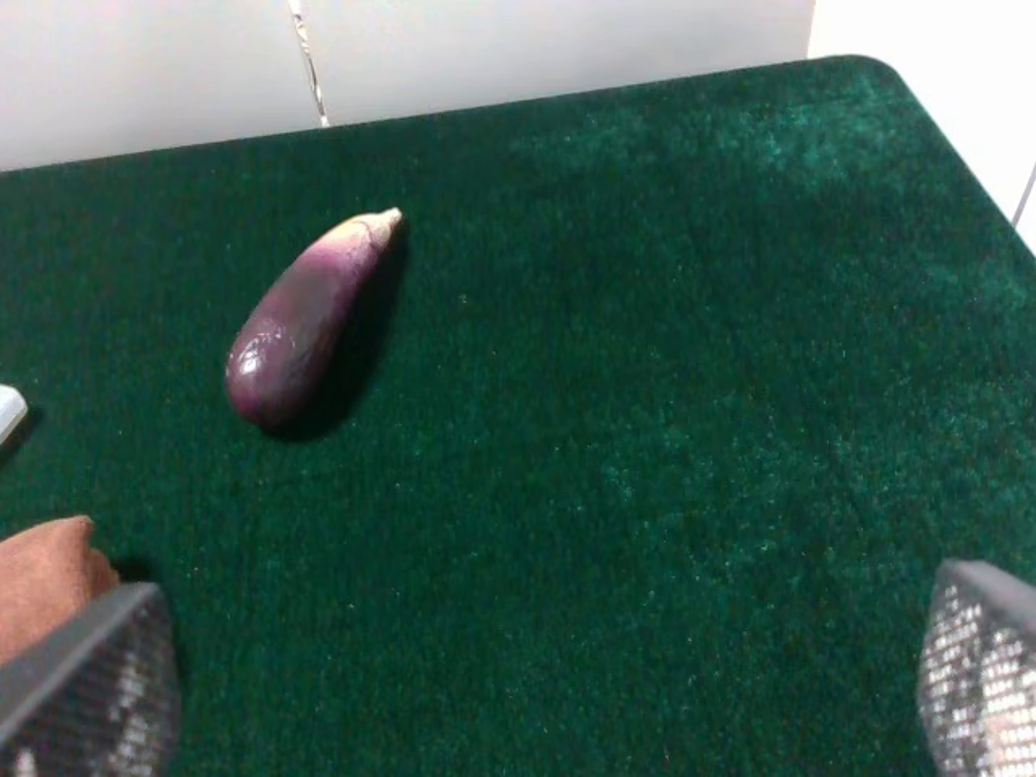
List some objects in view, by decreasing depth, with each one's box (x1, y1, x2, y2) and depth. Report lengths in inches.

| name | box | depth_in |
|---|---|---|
| purple eggplant | [225, 209, 401, 427] | 18.8 |
| brown cloth | [0, 516, 120, 665] | 15.7 |

